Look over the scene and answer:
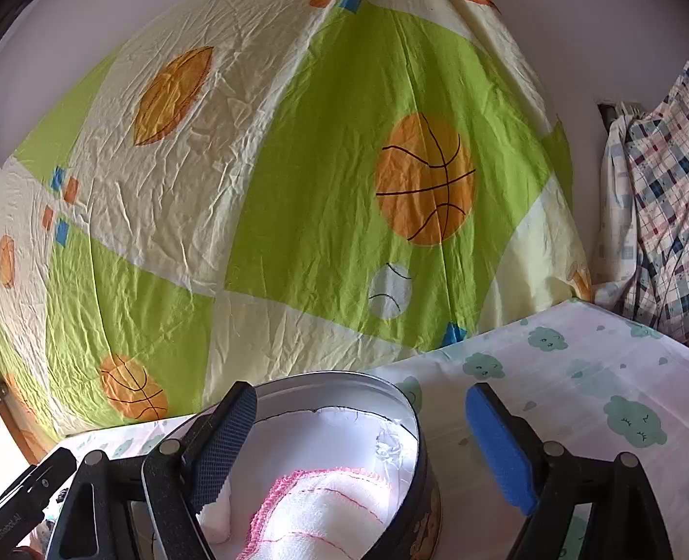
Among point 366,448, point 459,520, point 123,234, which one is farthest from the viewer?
point 123,234

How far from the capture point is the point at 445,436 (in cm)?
22.4

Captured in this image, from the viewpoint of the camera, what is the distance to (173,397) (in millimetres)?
408

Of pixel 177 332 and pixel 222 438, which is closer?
pixel 222 438

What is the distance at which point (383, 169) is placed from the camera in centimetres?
34.6

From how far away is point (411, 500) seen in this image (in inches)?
4.49

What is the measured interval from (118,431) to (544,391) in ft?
2.318

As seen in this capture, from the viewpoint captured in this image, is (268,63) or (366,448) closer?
(366,448)

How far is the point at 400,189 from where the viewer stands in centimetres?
34.6

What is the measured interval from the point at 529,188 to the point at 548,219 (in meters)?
0.046

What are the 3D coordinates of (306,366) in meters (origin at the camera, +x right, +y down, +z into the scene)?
(-0.054, 0.121, 0.408)

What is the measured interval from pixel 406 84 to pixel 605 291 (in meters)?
0.408

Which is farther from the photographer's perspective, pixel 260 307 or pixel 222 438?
pixel 260 307

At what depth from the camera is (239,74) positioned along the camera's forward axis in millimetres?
306

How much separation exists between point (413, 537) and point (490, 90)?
0.449 metres

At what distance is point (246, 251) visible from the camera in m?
0.359

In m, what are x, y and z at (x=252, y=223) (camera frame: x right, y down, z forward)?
(-0.112, -0.070, 0.350)

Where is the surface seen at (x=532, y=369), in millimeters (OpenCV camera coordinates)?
(198, 91, 261)

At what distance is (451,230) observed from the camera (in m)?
0.355

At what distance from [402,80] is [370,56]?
5.6 centimetres

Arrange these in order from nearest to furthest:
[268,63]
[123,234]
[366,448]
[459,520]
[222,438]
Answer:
[222,438], [459,520], [366,448], [268,63], [123,234]

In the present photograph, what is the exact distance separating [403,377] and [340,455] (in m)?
0.136

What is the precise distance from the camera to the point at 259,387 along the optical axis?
307mm
